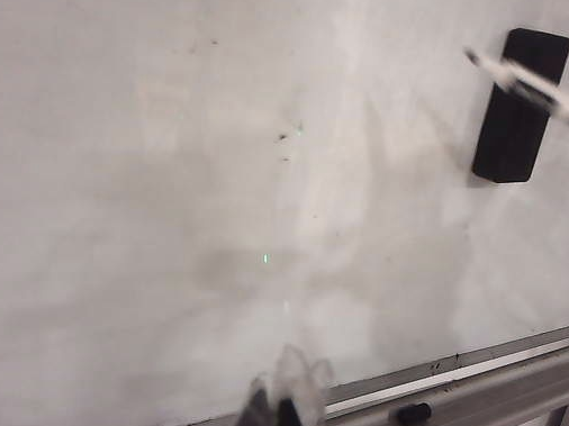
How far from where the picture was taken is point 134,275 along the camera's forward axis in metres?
0.32

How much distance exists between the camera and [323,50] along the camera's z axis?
32.2cm

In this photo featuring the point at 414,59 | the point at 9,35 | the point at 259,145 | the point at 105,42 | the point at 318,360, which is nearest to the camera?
the point at 9,35

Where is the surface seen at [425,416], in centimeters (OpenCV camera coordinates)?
(13.7, 19.8, 49.4)

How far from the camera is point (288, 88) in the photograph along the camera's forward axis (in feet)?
1.05

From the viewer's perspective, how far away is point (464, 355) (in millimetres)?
552

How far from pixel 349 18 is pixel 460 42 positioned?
0.11m

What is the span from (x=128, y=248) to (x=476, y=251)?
0.33 m

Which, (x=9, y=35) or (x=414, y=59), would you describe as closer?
(x=9, y=35)

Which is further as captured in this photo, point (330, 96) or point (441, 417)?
point (441, 417)

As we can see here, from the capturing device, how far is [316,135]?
345mm

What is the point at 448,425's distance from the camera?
0.49 metres

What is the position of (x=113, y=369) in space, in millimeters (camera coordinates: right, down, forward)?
(-109, 100, 339)

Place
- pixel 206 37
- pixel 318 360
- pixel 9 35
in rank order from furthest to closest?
pixel 318 360
pixel 206 37
pixel 9 35

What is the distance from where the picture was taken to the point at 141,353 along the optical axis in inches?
13.57

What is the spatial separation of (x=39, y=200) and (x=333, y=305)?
23.4cm

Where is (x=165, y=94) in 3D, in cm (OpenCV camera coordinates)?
(-6.5, -6.5, 28.5)

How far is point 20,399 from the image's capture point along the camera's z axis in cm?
31.6

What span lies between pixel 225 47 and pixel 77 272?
15.3cm

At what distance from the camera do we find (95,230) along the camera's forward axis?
0.973 ft

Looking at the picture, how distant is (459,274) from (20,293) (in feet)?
1.22

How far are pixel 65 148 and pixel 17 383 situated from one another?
0.473ft

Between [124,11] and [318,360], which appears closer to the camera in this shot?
[124,11]
